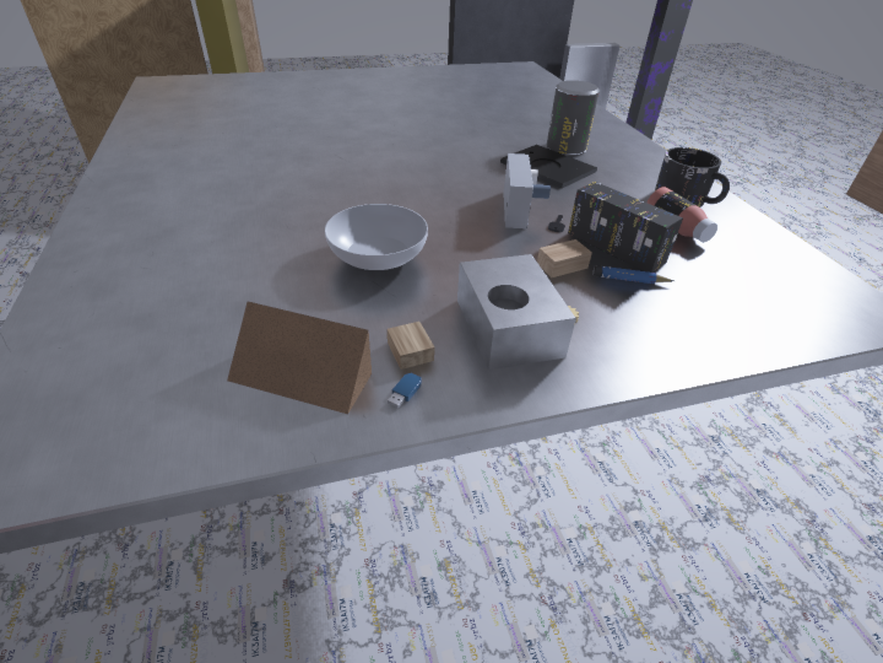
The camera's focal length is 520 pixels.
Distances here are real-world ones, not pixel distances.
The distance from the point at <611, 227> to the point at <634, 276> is 78 millimetres.
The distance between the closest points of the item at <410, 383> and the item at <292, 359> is 29 millimetres.
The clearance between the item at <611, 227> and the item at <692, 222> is 66 millimetres.
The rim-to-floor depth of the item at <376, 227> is 36 millimetres.
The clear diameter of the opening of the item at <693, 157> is 74 millimetres.
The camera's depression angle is 41°.
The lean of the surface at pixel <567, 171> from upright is 89°.
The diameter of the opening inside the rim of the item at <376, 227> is 124 millimetres.
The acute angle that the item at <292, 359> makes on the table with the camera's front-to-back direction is 74°.
